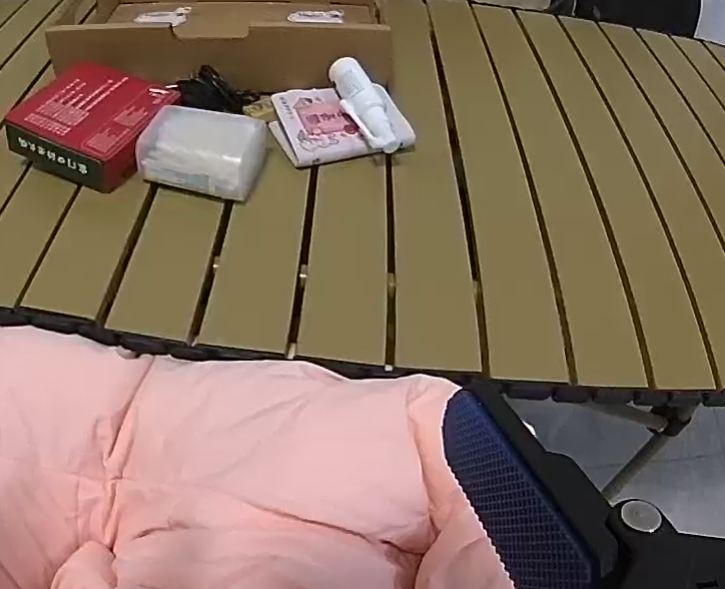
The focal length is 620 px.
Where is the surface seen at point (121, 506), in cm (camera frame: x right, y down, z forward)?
(-12.2, 11.8, 30.1)

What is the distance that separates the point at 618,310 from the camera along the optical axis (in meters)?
0.404

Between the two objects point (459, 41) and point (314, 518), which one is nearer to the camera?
point (314, 518)

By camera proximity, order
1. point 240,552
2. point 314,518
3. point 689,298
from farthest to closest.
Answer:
point 689,298
point 314,518
point 240,552

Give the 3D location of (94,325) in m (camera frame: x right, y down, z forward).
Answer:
(-0.161, 0.021, 0.350)

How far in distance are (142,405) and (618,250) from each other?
0.349 meters

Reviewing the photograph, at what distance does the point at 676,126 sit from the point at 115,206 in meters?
0.538

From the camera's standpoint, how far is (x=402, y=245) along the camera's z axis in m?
0.425

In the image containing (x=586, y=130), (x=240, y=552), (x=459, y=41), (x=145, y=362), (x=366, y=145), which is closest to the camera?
(x=240, y=552)

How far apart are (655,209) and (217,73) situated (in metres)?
0.402

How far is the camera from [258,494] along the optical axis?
0.904ft

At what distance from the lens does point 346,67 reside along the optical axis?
1.573 feet

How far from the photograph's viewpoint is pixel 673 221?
46.8 cm

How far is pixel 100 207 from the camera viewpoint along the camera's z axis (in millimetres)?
415

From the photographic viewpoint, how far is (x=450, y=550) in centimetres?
27.7

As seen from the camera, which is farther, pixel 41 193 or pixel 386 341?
pixel 41 193

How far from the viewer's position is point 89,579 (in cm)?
26.1

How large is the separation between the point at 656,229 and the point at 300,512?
35.5 cm

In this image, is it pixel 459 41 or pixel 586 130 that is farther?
pixel 459 41

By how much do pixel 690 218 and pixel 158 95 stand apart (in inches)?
18.00

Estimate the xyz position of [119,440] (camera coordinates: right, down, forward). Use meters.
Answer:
(-0.129, 0.084, 0.316)

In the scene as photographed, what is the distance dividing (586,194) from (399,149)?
16.1 centimetres

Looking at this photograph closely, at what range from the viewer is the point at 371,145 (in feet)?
1.556
